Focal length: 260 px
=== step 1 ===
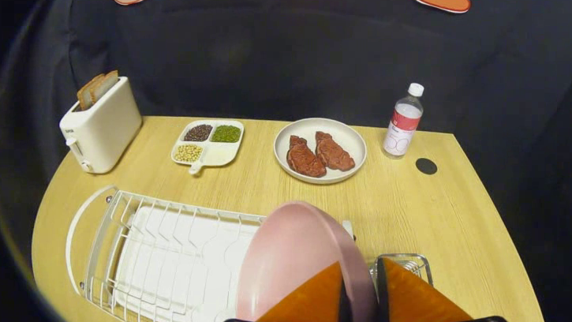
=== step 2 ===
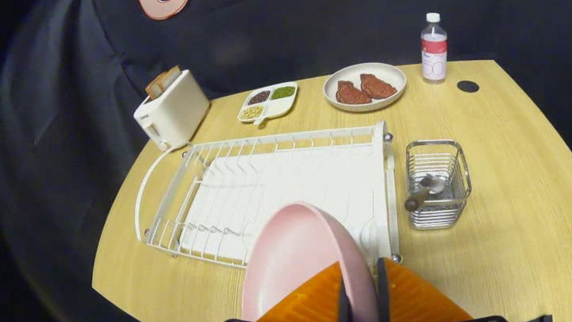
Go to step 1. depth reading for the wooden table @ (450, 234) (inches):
14.5
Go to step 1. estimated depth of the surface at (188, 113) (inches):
28.3
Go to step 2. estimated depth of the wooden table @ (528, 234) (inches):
8.4
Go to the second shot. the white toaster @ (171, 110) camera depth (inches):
23.0
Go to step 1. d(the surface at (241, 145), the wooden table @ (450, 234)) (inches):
18.0
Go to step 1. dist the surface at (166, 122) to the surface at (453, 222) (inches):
27.1
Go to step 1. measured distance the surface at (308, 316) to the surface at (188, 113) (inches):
28.9
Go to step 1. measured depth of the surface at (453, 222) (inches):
15.1
